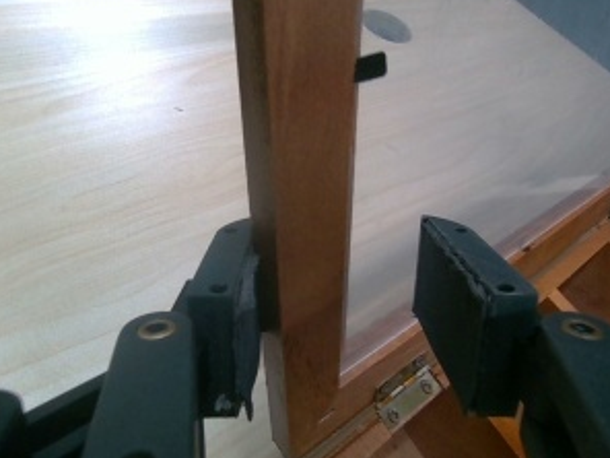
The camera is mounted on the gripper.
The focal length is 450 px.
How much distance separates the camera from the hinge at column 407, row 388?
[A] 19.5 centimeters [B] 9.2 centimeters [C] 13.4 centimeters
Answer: [C]
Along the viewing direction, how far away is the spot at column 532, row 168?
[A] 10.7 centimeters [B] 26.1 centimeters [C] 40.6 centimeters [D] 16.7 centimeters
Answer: [D]
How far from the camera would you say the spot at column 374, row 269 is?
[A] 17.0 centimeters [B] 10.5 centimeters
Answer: [B]
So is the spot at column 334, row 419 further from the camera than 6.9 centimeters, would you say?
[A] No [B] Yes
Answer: [B]
